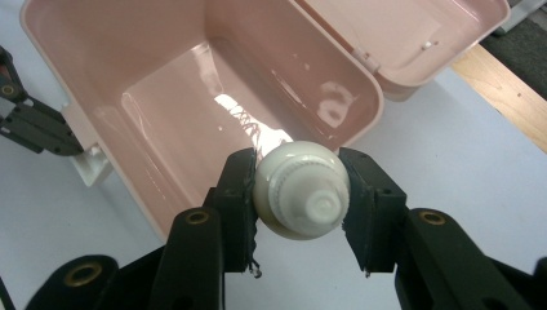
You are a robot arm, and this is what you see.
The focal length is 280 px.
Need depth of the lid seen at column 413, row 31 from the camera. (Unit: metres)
Depth: 0.238 metres.
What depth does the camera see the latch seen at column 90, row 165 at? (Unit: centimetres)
Around 17.9 centimetres.
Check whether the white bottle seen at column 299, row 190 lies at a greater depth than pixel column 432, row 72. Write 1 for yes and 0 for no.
0
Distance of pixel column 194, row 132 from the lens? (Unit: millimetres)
I'd say 298 millimetres.
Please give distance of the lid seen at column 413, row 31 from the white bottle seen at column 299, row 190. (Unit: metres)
About 0.226 metres apart.
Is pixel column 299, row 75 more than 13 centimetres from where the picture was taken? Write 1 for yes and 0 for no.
1
